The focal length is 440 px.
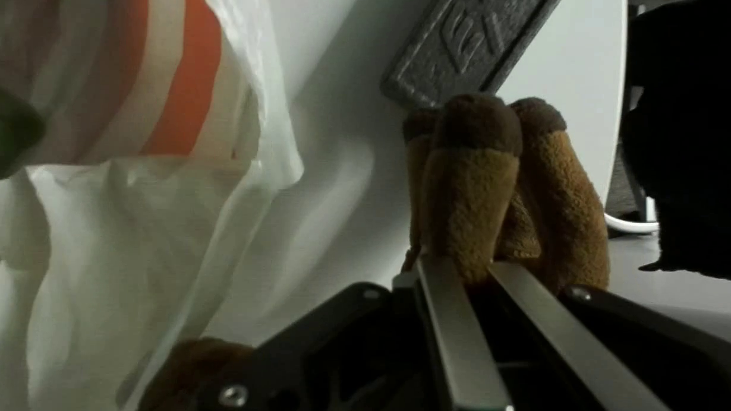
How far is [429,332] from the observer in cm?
9.5

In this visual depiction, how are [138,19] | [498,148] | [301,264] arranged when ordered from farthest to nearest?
[301,264]
[138,19]
[498,148]

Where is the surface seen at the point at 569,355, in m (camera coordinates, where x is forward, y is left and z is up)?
(0.089, -0.042, -0.031)

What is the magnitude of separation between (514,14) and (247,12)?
13.3 centimetres

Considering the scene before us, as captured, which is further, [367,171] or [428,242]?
[367,171]

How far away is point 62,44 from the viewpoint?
0.224m

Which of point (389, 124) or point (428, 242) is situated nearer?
point (428, 242)

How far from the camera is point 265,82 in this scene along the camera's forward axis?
0.226 metres

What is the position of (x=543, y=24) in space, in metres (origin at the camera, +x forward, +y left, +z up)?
(0.223, -0.091, 0.093)

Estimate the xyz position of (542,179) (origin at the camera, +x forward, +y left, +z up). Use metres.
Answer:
(0.145, -0.059, 0.009)

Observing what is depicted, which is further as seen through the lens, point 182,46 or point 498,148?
point 182,46

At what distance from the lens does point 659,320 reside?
0.363ft

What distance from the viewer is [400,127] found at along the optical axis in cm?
24.9

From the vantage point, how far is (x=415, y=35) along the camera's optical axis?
0.215m

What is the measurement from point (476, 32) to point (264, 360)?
0.188 metres

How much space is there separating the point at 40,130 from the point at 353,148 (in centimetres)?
16.4

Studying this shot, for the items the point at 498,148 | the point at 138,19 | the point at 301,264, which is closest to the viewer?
the point at 498,148

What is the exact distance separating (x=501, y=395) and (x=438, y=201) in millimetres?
67

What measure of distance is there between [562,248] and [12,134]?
256 millimetres

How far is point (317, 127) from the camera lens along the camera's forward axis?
246mm

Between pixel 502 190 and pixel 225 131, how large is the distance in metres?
0.157

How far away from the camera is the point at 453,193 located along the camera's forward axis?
0.129 meters

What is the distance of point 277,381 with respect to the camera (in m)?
0.084
